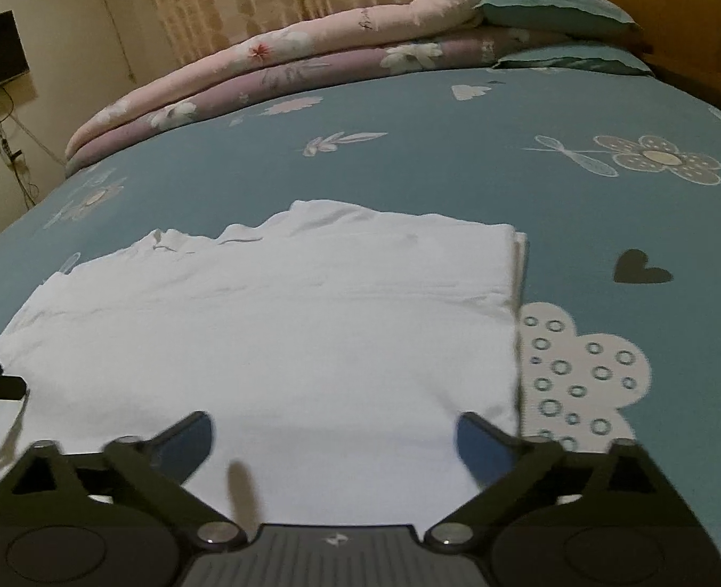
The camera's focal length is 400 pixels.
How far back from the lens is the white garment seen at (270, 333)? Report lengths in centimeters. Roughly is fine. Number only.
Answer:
21
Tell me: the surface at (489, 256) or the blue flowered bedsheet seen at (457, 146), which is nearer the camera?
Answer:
surface at (489, 256)
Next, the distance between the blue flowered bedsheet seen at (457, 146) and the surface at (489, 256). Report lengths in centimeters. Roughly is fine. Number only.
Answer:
23
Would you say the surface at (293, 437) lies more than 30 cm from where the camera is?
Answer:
No.
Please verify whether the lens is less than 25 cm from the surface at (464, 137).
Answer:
No.
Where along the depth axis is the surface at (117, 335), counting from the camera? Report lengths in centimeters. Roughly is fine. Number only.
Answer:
25
